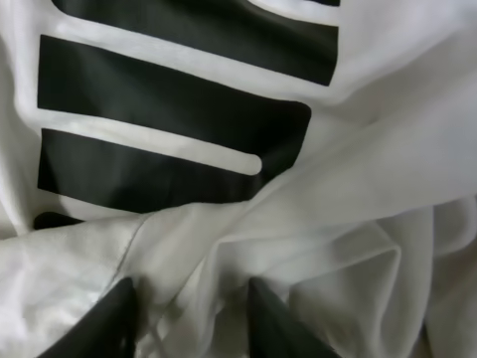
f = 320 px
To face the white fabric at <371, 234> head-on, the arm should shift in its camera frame up.
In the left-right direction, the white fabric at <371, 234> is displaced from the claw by 2.1 inches right.
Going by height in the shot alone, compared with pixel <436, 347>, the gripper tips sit higher.
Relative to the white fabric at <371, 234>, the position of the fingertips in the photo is lower.
